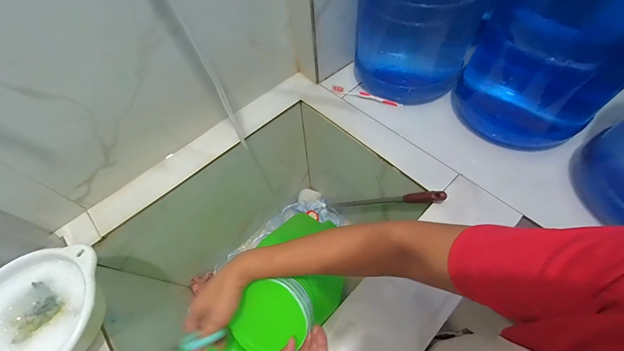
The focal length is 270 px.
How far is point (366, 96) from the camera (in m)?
0.675
